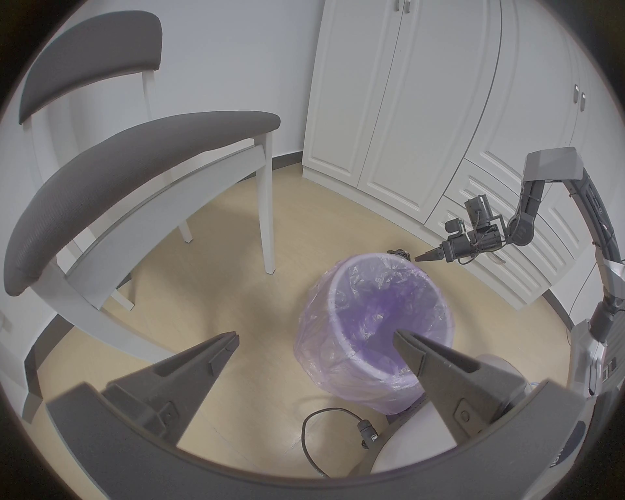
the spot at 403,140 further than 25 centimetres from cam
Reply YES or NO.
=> YES
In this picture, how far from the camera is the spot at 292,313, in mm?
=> Close to 457 millimetres.
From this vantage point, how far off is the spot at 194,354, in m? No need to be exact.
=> I'd estimate 0.06 metres.
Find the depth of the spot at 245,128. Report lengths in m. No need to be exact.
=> I'd say 0.16 metres.
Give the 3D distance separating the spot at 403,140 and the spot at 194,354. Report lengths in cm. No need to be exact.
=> My estimate is 87 centimetres.
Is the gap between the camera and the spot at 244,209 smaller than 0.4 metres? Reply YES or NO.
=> NO
